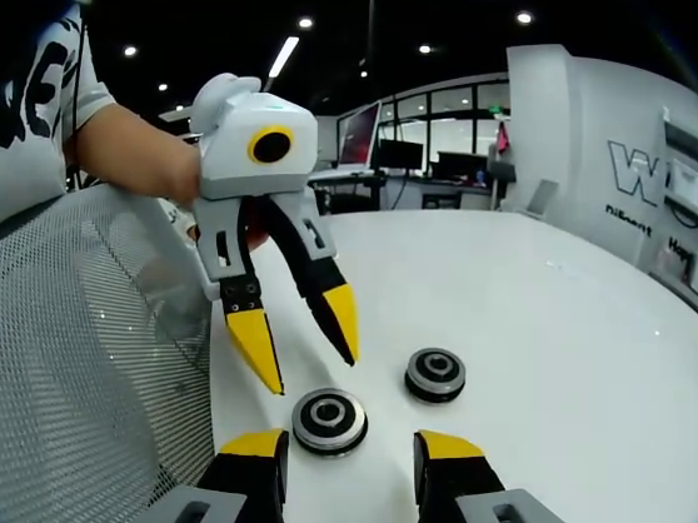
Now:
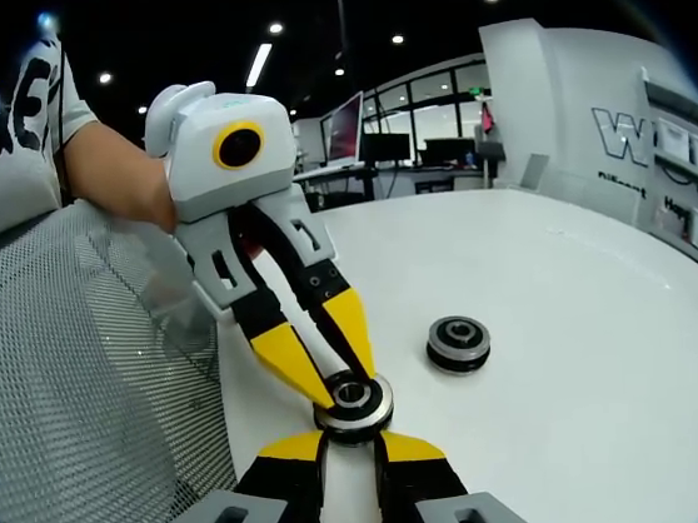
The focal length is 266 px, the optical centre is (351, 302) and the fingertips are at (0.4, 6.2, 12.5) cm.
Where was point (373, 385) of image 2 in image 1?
[348, 407]
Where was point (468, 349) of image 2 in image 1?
[443, 383]
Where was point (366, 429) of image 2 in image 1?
[337, 449]
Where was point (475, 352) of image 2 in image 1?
[450, 386]
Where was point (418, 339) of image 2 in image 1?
[398, 364]
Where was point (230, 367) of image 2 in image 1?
[220, 356]
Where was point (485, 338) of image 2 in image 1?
[462, 373]
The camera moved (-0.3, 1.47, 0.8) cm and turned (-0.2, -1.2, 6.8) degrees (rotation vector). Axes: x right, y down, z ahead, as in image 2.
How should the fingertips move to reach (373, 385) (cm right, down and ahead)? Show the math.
In image 1: (348, 407)
Lens distortion: too large to triangulate
Depth ≈ 13.3 cm
Right of the camera ≈ 1.2 cm
Down from the camera ≈ 4.3 cm
Offset = (right, down, depth) - fingertips = (1.2, 4.3, 13.3) - (0.4, 6.2, 12.5) = (0.8, -1.9, 0.8) cm
Between the fingers? no
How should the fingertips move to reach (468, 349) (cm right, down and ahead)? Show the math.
In image 1: (443, 383)
Lens distortion: small
Without the rotation = (443, 383) rotated by (0.2, 1.2, -6.8) degrees = (458, 371)
Parallax in y = 371 - 349 = 22 px
Pixels from centre = 371 - 302 = 69 px
Depth = (focal length * move down - pixels from centre * move ahead) / parallax = (266 * 1.47 - 69 * 0.8) / 22 = (391.02 - 55.2) / 22 = 335.82 / 22 = 15.3 cm
Right of the camera ≈ 7.3 cm
Down from the camera ≈ 3.0 cm
Offset = (right, down, depth) - fingertips = (7.3, 3.0, 15.3) - (0.4, 6.2, 12.5) = (6.9, -3.2, 2.8) cm
Between the fingers? no
